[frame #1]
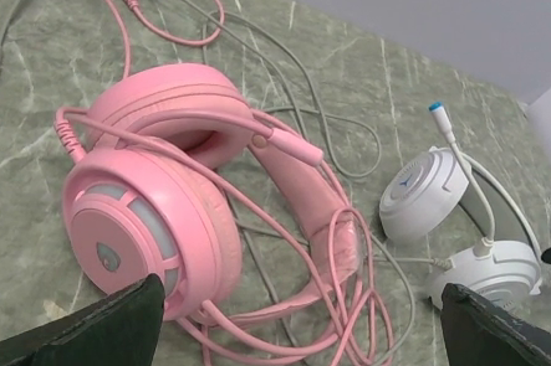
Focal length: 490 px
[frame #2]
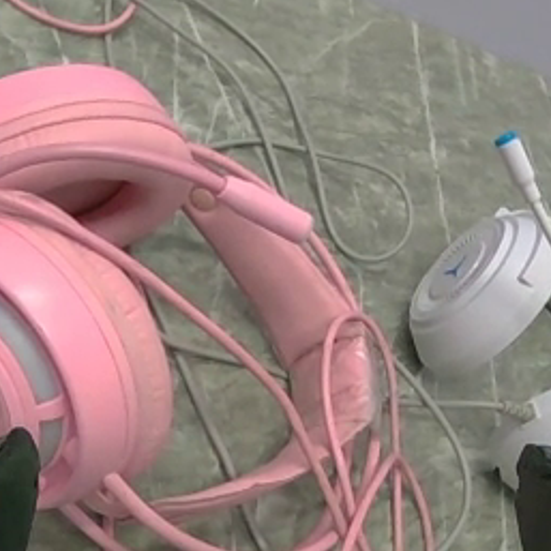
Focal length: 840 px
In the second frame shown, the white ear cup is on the right.
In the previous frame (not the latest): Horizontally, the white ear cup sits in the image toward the right.
